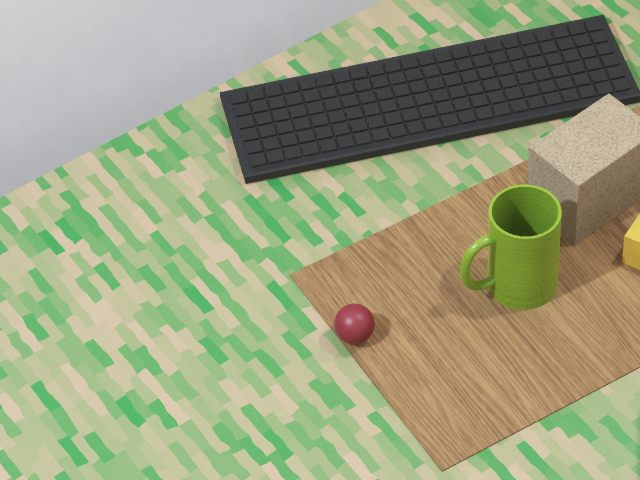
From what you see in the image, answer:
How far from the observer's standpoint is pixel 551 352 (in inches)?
84.69

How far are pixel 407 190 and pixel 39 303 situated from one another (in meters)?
0.398

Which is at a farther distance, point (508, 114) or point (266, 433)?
point (508, 114)

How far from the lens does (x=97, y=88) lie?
246.0cm

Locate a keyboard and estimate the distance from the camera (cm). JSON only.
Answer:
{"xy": [425, 98], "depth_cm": 236.3}

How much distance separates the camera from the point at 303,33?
2.611 m

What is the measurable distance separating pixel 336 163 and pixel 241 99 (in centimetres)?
13.4

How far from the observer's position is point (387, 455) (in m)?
2.083

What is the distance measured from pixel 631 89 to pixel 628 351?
346mm

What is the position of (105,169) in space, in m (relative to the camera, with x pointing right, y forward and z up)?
(-0.227, 2.341, 0.075)

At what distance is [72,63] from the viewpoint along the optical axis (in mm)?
2411

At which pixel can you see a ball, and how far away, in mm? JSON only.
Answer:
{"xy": [354, 323], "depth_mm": 2140}

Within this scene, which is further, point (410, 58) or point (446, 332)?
point (410, 58)

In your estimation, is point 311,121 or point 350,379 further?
point 311,121

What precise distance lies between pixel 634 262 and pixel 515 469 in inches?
10.78

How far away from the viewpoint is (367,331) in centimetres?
214.6

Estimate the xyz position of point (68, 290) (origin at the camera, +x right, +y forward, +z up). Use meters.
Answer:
(-0.254, 2.234, -0.051)

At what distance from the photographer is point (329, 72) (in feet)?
7.874

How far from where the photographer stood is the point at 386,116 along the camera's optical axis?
2349 mm
